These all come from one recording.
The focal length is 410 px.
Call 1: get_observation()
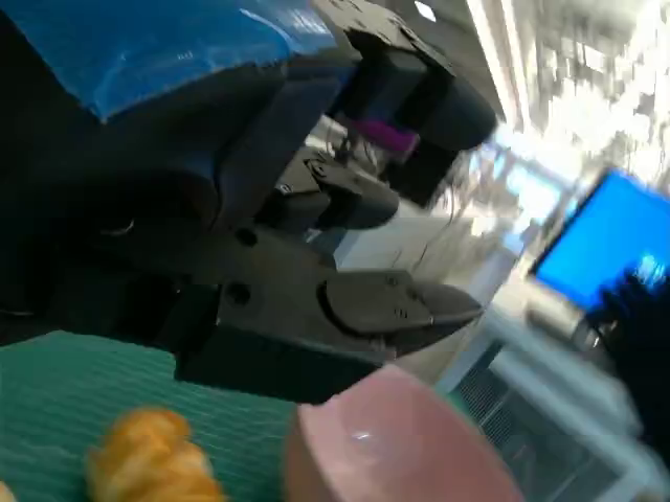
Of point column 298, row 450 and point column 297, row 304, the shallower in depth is point column 297, row 304.
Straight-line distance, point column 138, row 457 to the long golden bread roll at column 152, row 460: 0.8 cm.
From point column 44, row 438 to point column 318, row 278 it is 27.6 cm.
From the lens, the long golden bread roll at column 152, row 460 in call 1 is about 23.8 cm away.
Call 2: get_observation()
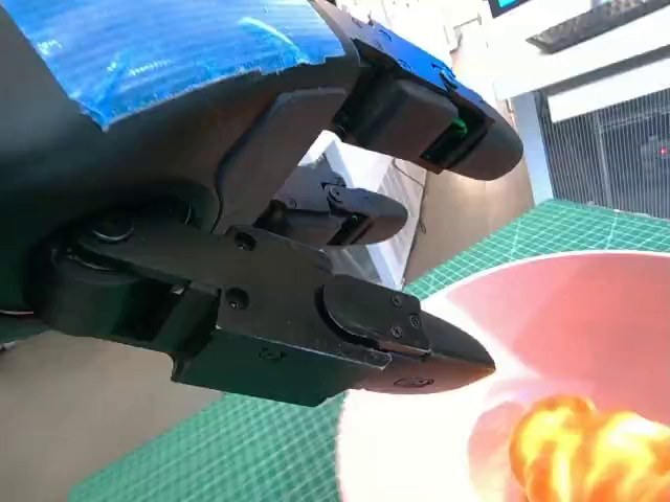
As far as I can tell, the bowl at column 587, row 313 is 22.5 cm from the camera.
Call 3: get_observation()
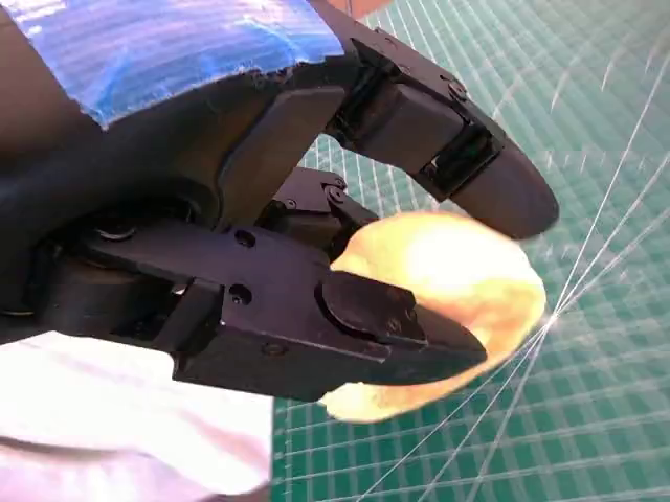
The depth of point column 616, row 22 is 22.3 cm.
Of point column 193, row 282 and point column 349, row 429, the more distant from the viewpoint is point column 349, row 429.
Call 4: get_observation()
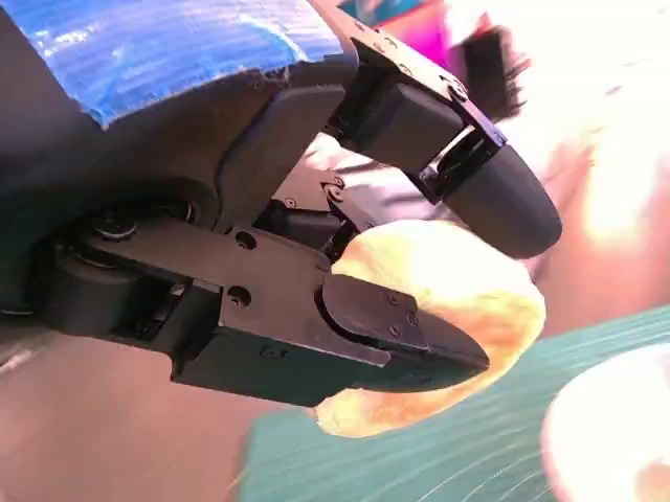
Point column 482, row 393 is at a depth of 41.4 cm.
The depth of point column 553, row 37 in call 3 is 23.9 cm.
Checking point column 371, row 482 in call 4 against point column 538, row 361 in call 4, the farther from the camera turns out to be point column 538, row 361 in call 4.
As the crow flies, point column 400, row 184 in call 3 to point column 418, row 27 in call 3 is 16.6 cm.
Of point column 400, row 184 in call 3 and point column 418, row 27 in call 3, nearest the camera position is point column 400, row 184 in call 3.
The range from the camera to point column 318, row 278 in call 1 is 8.1 cm.
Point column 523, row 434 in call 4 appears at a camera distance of 35.6 cm.
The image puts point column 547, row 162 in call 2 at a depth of 107.9 cm.
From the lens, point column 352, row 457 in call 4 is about 38.3 cm away.
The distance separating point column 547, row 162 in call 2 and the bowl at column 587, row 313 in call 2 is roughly 99.3 cm.
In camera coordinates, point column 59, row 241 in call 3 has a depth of 5.6 cm.
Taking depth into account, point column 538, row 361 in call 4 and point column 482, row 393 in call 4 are 7.5 cm apart.
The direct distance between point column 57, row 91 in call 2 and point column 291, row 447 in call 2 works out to 30.9 cm.
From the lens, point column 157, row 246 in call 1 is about 6.3 cm away.
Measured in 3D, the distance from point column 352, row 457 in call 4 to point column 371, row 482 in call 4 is 3.5 cm.
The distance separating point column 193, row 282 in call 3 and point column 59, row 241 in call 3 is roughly 1.9 cm.
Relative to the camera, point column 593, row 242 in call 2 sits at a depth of 36.8 cm.
